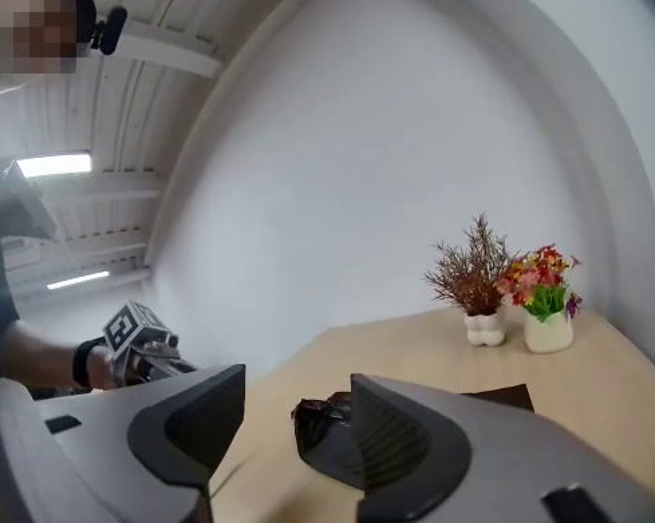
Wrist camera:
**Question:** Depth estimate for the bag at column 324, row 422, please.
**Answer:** 13.8in

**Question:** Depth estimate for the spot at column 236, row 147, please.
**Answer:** 49.4in

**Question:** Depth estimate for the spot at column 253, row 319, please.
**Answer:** 58.0in

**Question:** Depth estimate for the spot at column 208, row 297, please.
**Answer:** 70.9in

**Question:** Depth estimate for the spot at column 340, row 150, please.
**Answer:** 35.9in

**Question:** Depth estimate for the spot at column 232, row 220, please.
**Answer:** 55.6in

